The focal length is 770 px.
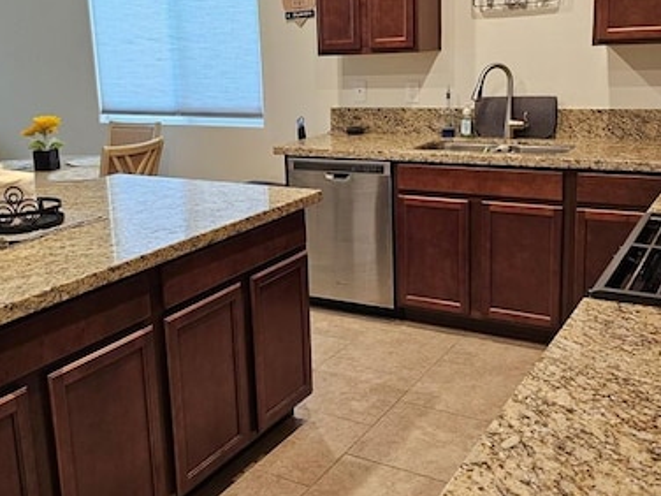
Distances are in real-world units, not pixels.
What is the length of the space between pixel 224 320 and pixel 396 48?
6.68ft

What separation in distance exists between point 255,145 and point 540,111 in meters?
1.82

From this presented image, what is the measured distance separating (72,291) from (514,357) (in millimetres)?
2268

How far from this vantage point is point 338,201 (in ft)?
12.7

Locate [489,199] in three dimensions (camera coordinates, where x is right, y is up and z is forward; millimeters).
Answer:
(719, 222, 3499)

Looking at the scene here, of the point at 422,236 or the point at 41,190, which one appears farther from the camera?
the point at 422,236

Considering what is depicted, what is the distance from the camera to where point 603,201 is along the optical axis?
10.7 ft

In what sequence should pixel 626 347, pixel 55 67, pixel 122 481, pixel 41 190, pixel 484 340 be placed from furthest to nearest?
pixel 55 67
pixel 484 340
pixel 41 190
pixel 122 481
pixel 626 347

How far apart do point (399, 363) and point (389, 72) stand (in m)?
1.67

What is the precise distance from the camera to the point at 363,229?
3849mm

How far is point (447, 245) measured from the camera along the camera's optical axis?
12.0ft

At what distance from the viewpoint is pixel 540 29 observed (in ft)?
12.5

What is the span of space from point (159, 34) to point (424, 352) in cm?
291

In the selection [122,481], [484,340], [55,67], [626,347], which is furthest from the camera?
[55,67]

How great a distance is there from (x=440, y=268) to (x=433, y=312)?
0.24 metres

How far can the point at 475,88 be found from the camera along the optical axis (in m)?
3.99

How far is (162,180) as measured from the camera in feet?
9.91

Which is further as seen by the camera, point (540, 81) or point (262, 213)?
point (540, 81)

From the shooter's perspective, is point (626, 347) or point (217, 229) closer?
point (626, 347)

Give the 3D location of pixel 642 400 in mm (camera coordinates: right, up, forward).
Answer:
(424, -205, 1077)

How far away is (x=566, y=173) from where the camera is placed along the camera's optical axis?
3310 millimetres

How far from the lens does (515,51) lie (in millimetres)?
3877

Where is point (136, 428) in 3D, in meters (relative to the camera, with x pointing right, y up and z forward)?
(-0.53, -0.49, 2.08)
